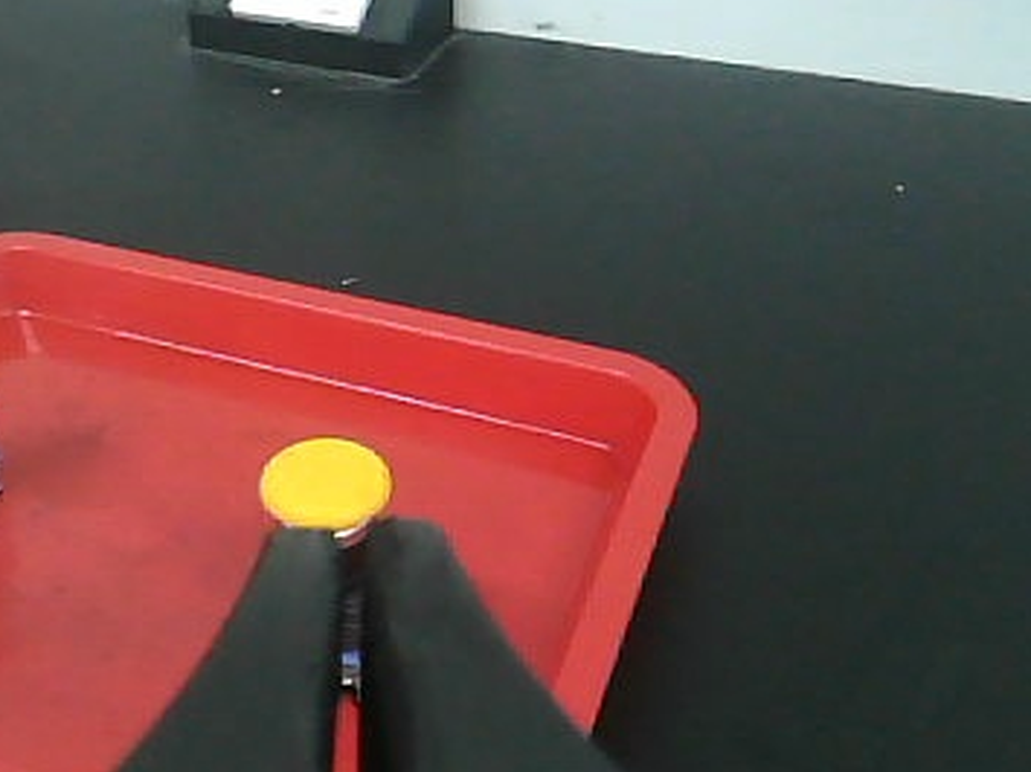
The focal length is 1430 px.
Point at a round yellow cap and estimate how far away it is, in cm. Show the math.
Pixel: (329, 480)
Edges: (259, 486), (390, 486)
Apparent span = 390 - 259 = 131 px
Physical span ≈ 3.8 cm
Depth = focal length × physical span / apparent span = 1430 × 3.8 / 131 = 41.5 cm
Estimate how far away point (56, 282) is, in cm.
62.8
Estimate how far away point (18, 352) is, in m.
0.614
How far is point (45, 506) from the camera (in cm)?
52.9
